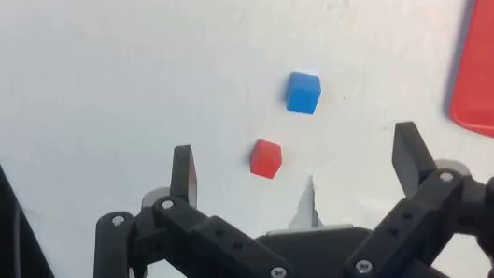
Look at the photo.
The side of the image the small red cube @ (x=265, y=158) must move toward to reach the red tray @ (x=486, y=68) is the right.
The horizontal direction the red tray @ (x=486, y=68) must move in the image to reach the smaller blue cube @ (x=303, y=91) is left.
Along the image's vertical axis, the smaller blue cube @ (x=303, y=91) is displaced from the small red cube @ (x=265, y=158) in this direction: up.
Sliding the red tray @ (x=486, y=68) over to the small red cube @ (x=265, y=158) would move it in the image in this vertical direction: down.
